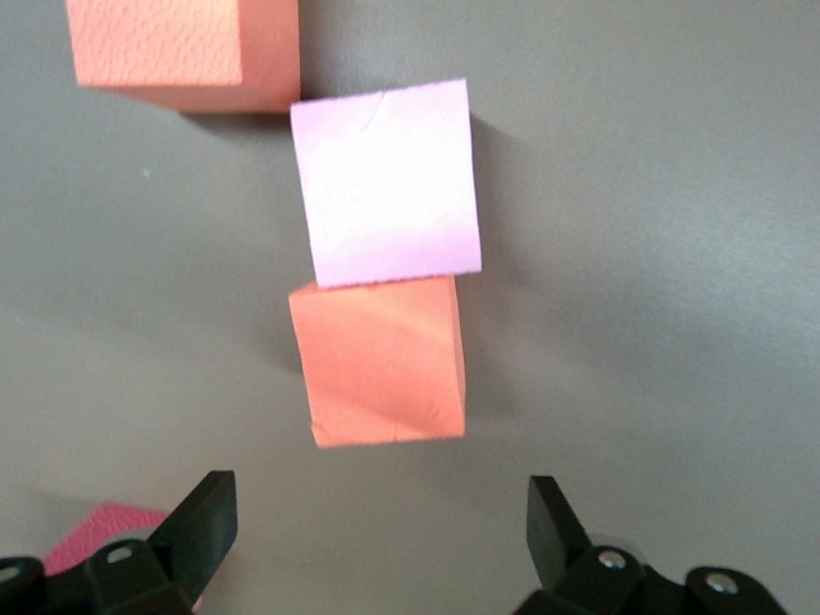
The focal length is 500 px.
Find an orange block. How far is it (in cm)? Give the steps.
Location: (379, 345)
Opposite edges: (372, 285), (385, 441)
Size in the image = sqrt((385 - 372)^2 + (441 - 285)^2) = 157 px
Real size: about 6.1 cm
Distance = focal length * real size / size in the image = 500 * 6.1 / 157 = 19.4 cm
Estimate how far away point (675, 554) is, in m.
0.260
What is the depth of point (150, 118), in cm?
22.8
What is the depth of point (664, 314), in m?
0.230
